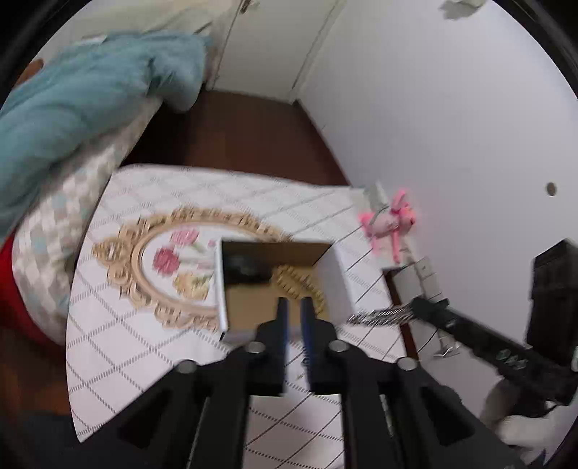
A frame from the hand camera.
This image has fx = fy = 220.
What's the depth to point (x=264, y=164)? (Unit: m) Around 1.23 meters.
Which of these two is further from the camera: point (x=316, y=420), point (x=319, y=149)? That would be point (x=319, y=149).
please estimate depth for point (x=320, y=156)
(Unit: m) That's 1.52 meters.
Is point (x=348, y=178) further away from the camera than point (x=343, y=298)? yes
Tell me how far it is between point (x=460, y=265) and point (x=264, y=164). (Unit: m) 1.12 meters or so.
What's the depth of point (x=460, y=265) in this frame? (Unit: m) About 0.65 meters.
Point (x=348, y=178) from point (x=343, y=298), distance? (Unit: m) I get 1.14 meters.
